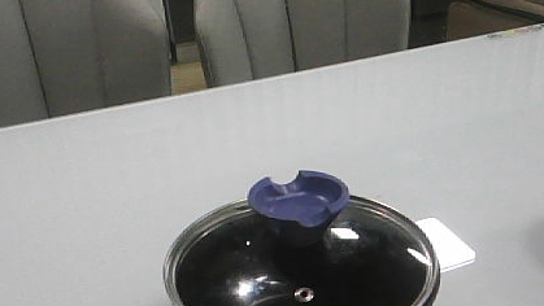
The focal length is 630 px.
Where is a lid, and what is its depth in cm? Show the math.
Pixel: (369, 271)
Edge pixels: (165, 278), (437, 266)
Span in pixels = √((437 − 165)² + (278 − 266)²) = 272 px
True span ≈ 16.9 cm
Depth = focal length × true span ÷ span in pixels = 630 × 16.9 ÷ 272 = 39.1 cm
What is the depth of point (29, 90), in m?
1.279
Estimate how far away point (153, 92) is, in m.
1.281
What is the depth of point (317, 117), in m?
0.821
